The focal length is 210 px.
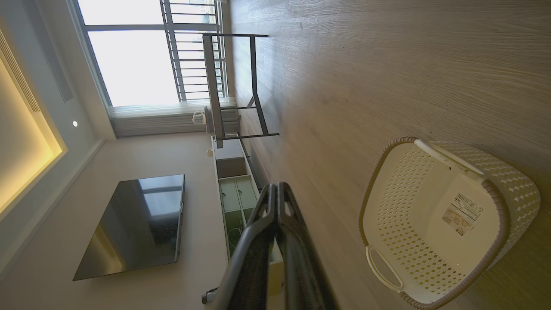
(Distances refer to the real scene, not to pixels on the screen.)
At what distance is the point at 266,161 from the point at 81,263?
1.621 metres

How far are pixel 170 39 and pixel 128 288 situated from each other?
312.0 cm

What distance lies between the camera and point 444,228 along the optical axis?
1.477ft

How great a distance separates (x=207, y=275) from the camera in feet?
5.104

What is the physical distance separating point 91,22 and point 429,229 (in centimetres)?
406.4

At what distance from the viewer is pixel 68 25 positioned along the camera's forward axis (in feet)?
8.071

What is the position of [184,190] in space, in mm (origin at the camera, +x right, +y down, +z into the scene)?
(-965, 398, 2235)

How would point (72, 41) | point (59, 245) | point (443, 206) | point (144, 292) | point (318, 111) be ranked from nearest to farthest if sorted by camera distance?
point (443, 206), point (318, 111), point (144, 292), point (59, 245), point (72, 41)

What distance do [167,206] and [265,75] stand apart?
1506 millimetres

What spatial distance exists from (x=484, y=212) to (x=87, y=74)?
3.950m

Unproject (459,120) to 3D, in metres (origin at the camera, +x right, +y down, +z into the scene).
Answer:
(0.371, -0.065, 0.417)

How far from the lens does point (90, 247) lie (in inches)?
62.04

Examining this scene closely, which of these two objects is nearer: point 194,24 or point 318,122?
point 318,122

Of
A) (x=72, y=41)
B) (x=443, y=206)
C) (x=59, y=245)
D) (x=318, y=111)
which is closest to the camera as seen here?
(x=443, y=206)

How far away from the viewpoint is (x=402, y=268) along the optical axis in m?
0.459

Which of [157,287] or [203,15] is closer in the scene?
[157,287]

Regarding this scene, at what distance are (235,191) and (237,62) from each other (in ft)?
6.438

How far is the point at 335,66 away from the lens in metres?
0.814

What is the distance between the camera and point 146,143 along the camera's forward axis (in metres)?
3.099

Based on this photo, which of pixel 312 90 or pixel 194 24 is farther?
pixel 194 24

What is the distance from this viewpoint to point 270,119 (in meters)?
1.793

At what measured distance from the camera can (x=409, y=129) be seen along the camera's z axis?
53.5 centimetres

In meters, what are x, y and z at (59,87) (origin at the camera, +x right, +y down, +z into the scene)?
(-2.658, -0.809, 2.489)
